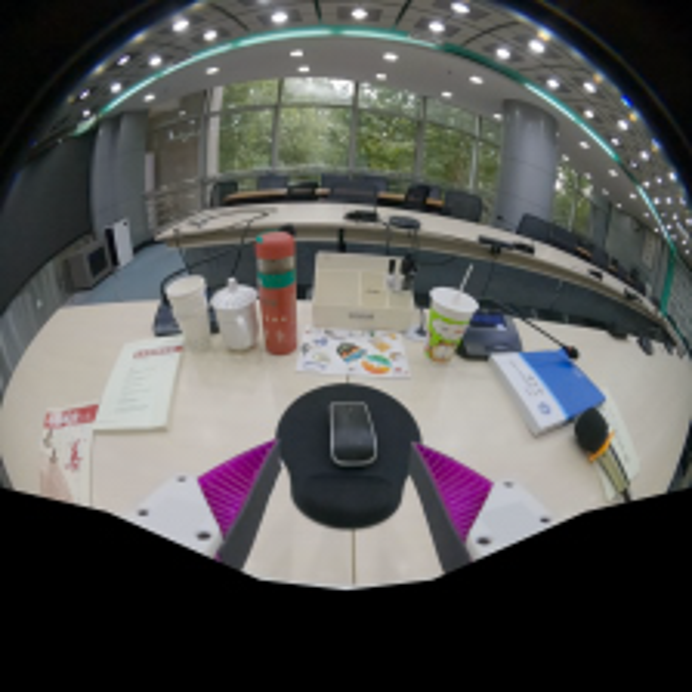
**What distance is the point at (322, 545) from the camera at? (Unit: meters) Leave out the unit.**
0.246

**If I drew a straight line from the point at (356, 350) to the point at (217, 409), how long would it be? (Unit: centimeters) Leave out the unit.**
28.4

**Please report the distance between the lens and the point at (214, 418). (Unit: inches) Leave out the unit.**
14.9

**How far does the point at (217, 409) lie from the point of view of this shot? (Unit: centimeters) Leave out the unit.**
39.3

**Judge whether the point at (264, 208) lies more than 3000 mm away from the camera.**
Nope

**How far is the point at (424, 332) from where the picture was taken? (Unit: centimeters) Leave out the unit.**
60.7

